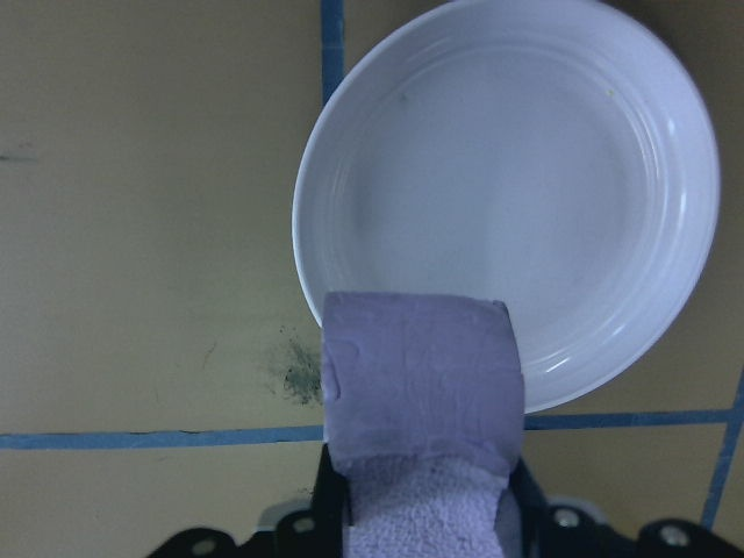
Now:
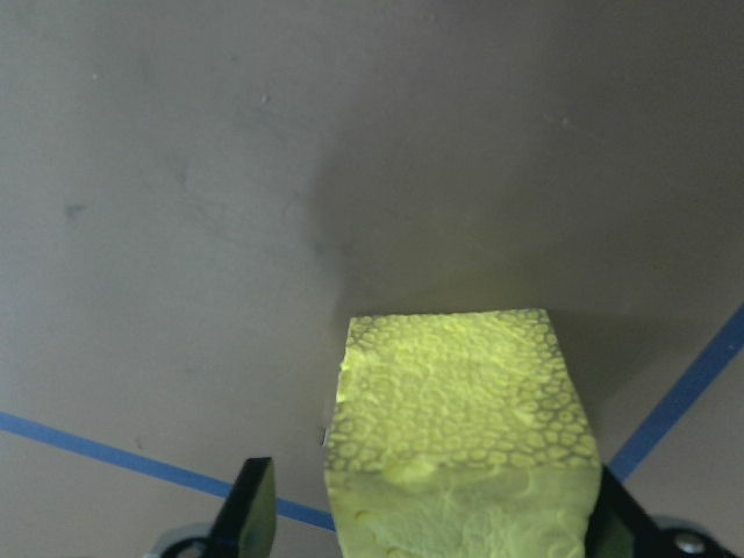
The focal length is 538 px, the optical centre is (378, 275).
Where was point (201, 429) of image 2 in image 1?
out of view
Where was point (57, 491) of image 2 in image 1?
out of view
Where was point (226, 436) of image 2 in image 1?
out of view
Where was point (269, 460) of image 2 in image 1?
on the gripper
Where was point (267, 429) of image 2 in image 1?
out of view
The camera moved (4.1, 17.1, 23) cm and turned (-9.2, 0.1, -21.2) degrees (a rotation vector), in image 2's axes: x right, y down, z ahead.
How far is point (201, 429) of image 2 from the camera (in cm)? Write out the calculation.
Same point in image 1: out of view, so can't triangulate
Depth ≈ 19.8 cm
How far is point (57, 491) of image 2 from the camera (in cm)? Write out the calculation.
Same point in image 1: out of view, so can't triangulate
Depth ≈ 22.2 cm
